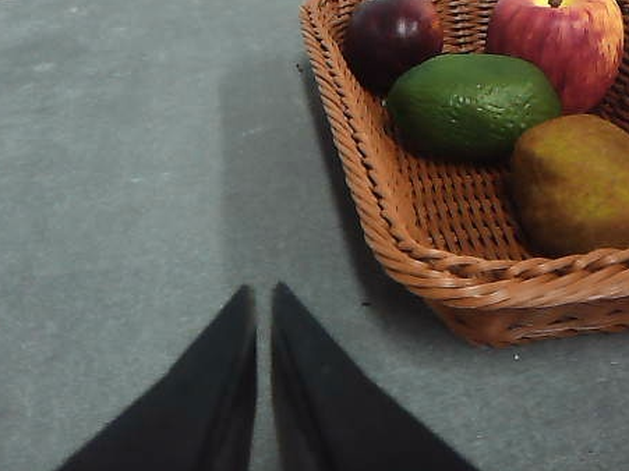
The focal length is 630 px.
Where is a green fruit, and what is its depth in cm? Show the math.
Position in the image: (463, 105)
Opposite edges: (388, 107), (559, 107)
Size in pixels = 559 - 388 = 171 px
Physical size ≈ 8.3 cm
Depth = focal length · physical size / size in pixels = 630 · 8.3 / 171 = 30.6 cm
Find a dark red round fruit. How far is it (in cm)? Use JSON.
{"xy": [395, 31], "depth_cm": 37.5}
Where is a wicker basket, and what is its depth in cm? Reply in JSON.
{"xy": [438, 223], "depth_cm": 29.7}
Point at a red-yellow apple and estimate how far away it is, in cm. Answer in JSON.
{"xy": [565, 28], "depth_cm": 32.6}
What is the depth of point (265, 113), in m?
0.426
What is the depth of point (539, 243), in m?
0.264
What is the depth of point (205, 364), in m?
0.090
